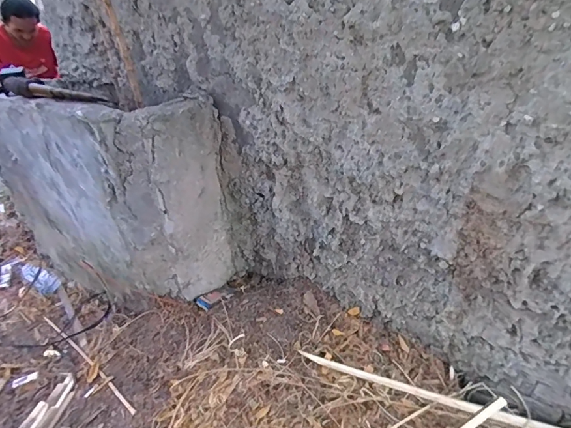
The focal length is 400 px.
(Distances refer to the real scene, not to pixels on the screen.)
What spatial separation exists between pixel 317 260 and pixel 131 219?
0.478 m

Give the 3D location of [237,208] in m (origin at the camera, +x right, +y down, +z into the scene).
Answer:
(-0.134, -0.014, 1.130)

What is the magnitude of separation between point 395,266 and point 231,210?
0.490 m

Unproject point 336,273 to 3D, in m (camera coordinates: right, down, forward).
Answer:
(0.134, 0.157, 1.048)

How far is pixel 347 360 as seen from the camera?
964 mm

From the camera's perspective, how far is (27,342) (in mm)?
1144

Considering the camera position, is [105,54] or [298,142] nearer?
[298,142]

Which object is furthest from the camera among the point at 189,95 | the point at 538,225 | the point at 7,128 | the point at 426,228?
the point at 7,128

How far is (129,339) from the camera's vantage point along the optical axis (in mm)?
1081

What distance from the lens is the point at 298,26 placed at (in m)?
0.795

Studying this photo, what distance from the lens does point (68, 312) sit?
122.2cm

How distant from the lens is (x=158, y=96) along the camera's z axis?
1097 millimetres

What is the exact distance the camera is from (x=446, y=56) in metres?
0.680

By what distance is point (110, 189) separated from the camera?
946 mm

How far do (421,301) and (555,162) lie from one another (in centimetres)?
43.1

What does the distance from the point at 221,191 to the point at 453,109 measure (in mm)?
643

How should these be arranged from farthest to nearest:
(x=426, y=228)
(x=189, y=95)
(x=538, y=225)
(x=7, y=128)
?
(x=7, y=128), (x=189, y=95), (x=426, y=228), (x=538, y=225)

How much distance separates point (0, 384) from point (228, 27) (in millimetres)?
1045

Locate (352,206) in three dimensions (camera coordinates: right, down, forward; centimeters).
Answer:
(15.8, -1.8, 92.5)

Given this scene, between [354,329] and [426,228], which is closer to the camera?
[426,228]

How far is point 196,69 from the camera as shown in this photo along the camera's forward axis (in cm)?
100.3

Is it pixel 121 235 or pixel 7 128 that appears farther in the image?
pixel 7 128

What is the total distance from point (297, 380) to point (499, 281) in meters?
0.495
